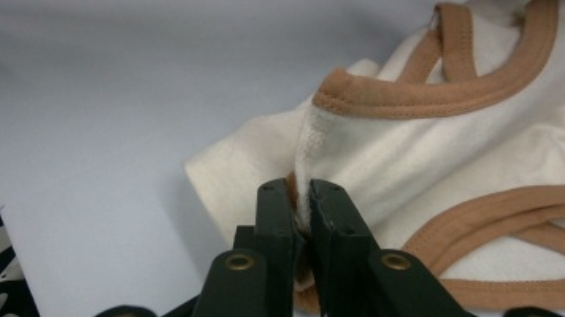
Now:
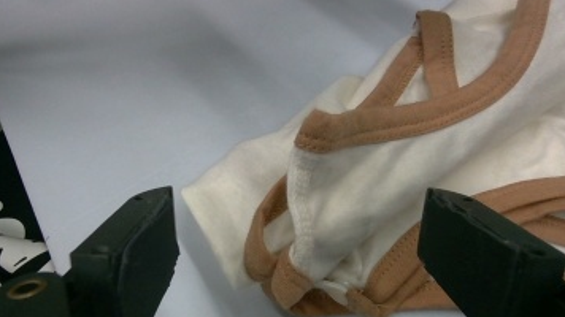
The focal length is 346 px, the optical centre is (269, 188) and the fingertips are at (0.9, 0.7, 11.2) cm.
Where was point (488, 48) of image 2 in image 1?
[505, 42]
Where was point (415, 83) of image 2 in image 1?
[434, 74]
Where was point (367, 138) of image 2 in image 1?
[389, 113]
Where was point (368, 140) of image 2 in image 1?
[390, 115]
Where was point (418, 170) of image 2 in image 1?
[438, 152]
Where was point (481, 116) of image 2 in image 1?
[505, 105]
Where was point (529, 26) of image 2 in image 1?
[544, 25]
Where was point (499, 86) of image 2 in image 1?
[521, 77]
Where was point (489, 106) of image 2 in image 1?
[512, 96]
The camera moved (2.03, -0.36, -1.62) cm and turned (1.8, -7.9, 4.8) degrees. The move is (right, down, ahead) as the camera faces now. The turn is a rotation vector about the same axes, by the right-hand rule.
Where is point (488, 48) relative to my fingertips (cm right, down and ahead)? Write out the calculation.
Same point in image 1: (505, 42)
Lens distortion: small
Without the rotation = (505, 42) rotated by (-1.8, 7.9, -4.8) degrees = (564, 16)
Disparity in x = 564 - 488 = 76 px
Pixels from centre = 564 - 269 = 295 px
Depth = (focal length * move right - pixels from centre * move ahead) / disparity = (346 * 2.03 - 295 * (-1.62)) / 76 = (702.38 - (-477.9)) / 76 = 1180.28 / 76 = 15.5 cm
Right of the camera = (x - centre x) * depth / focal length = (488 - 269) * 15.5 / 346 = 9.8 cm
Down from the camera = (y - centre y) * depth / focal length = (48 - 188) * 15.5 / 346 = -6.3 cm
From the fingertips = (right, down, depth) - fingertips = (9.8, -6.3, 15.5) - (0.9, 0.7, 11.2) = (8.9, -7.0, 4.3) cm
Between the fingers? no
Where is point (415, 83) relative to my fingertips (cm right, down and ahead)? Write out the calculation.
Same point in image 1: (434, 74)
Lens distortion: small
Without the rotation = (434, 74) rotated by (-1.8, 7.9, -4.8) degrees = (484, 61)
Disparity in x = 484 - 415 = 69 px
Pixels from centre = 484 - 269 = 215 px
Depth = (focal length * move right - pixels from centre * move ahead) / disparity = (346 * 2.03 - 215 * (-1.62)) / 69 = (702.38 - (-348.3)) / 69 = 1050.68 / 69 = 15.2 cm
Right of the camera = (x - centre x) * depth / focal length = (415 - 269) * 15.2 / 346 = 6.4 cm
Down from the camera = (y - centre y) * depth / focal length = (83 - 188) * 15.2 / 346 = -4.6 cm
From the fingertips = (right, down, depth) - fingertips = (6.4, -4.6, 15.2) - (0.9, 0.7, 11.2) = (5.5, -5.3, 4.0) cm
Between the fingers? no
